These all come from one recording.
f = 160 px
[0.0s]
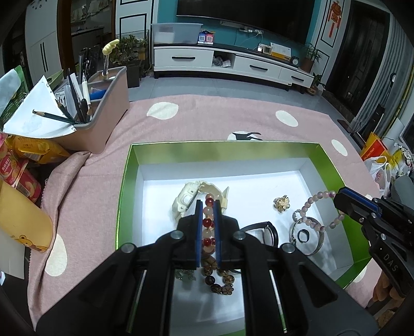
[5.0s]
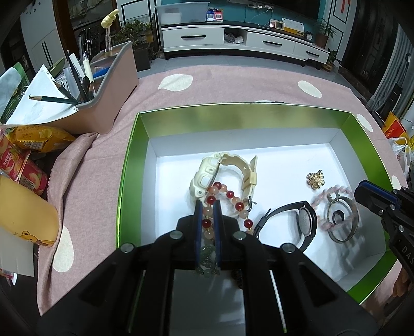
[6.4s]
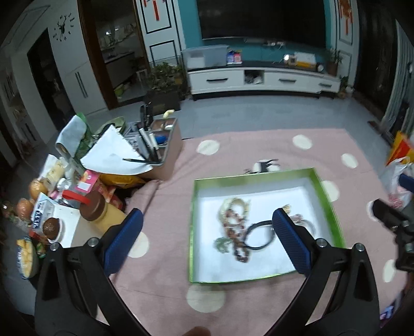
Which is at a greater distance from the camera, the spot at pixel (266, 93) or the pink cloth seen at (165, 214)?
the spot at pixel (266, 93)
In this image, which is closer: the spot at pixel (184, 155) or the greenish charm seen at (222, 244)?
the greenish charm seen at (222, 244)
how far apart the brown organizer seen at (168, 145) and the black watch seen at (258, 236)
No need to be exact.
roughly 1 ft
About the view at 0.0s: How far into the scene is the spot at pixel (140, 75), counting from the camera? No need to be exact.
roughly 4 ft
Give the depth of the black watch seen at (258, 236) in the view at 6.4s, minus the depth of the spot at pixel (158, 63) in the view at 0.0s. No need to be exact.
-3 ft
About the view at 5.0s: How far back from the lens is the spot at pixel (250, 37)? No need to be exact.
roughly 4 ft
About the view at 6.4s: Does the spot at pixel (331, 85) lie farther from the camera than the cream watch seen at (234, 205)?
yes
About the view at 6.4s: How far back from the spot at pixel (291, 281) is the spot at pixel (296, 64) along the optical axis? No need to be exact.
roughly 4 ft
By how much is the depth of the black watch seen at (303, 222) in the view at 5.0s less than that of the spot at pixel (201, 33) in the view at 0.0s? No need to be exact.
4 ft
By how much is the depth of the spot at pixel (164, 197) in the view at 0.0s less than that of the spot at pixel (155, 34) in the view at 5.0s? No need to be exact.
3 ft
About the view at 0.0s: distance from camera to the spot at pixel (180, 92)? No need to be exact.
roughly 4 ft
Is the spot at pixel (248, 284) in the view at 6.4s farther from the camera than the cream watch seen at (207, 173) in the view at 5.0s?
yes
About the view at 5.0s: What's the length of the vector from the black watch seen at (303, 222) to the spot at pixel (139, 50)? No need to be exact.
roughly 5 ft
